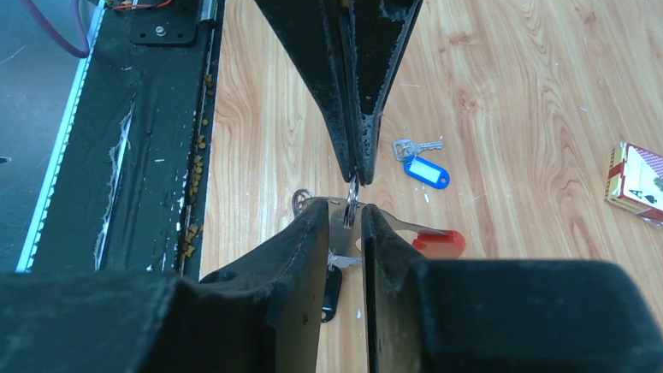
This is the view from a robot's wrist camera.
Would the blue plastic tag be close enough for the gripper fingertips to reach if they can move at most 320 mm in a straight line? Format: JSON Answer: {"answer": true}
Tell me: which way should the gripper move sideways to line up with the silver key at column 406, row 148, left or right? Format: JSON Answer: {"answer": "right"}
